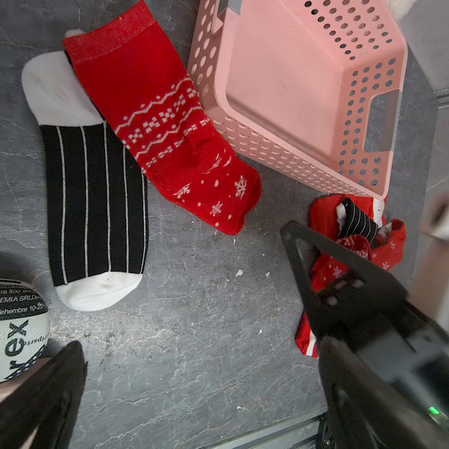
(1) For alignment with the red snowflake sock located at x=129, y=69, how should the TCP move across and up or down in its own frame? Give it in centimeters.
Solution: Left 5.7 cm / up 9.4 cm.
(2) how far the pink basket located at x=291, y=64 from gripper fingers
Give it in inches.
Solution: 13.9 in.
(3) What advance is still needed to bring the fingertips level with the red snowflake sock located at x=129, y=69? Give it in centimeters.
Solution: 16.1 cm.
